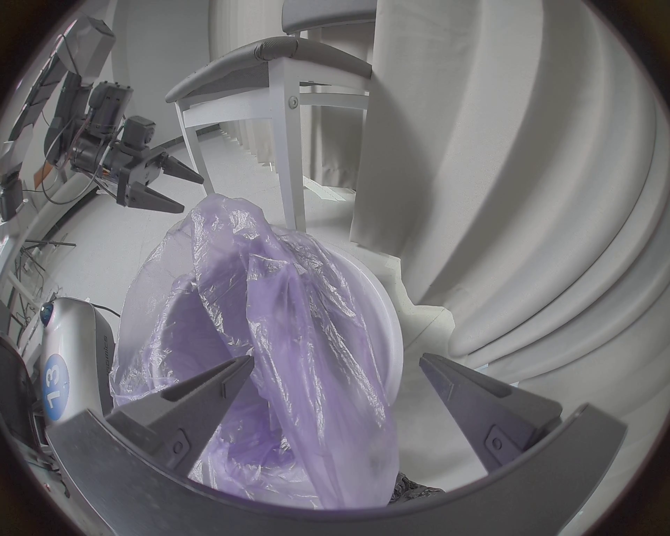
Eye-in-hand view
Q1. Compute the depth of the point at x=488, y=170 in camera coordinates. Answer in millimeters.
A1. 161 mm.

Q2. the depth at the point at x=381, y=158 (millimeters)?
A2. 311 mm.

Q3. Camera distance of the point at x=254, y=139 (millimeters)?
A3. 818 mm.

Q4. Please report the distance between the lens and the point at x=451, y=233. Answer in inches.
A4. 9.7 in.

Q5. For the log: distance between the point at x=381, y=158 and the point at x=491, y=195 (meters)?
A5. 0.213 m.

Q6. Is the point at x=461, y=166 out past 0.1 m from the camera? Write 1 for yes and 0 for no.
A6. 1

